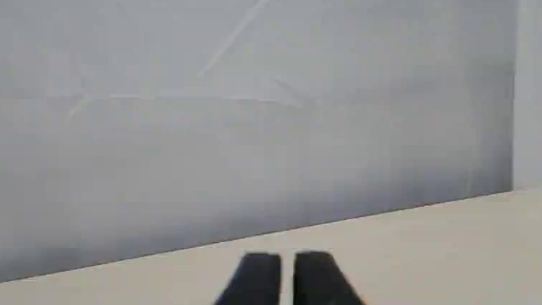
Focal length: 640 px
[request] Tell me the distance from the camera to the spot at (15, 156). Give it in mm.
[reply] 704 mm
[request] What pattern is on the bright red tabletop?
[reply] The surface is plain pale beige, not red.
[request] Roughly how far is the spot at (348, 51) from the grey backdrop at pixel (176, 58) in the actual scene (mm)?
[reply] 183 mm
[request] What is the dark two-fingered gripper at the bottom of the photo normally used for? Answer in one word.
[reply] Grasping
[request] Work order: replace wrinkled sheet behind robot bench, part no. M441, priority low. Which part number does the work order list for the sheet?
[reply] Part no. M441
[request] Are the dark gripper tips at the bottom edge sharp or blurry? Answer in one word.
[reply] Blurry
